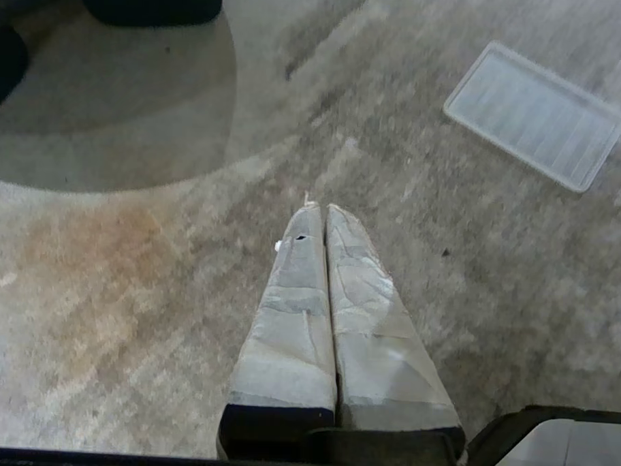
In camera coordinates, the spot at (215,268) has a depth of 673 mm.
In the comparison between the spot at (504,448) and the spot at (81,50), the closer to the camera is the spot at (504,448).
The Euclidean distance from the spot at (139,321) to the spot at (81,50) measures 530 mm.
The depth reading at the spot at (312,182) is 729 mm.
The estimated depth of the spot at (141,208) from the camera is 698 mm.
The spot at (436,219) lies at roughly 719 mm from the camera.
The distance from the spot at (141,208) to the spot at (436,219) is 476 mm.
